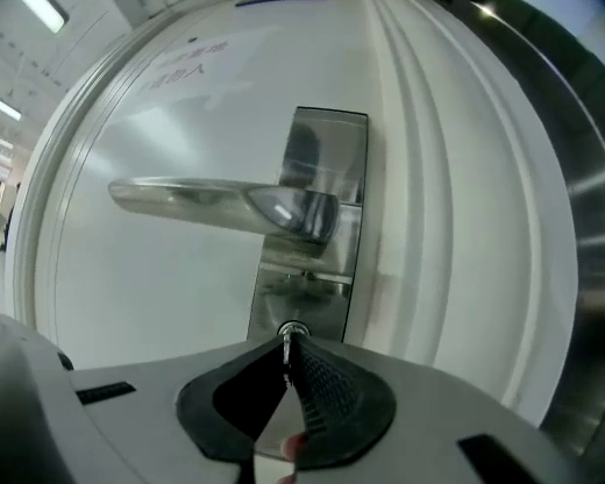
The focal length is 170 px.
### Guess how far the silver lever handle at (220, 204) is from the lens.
Close to 2.5 inches.

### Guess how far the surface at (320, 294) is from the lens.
Close to 4.3 inches.

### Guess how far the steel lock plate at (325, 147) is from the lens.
Close to 5.3 inches.

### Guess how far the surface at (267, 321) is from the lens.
Close to 4.3 inches.

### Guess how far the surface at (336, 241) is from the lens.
Close to 4.5 inches.

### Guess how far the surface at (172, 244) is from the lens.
Close to 5.3 inches.

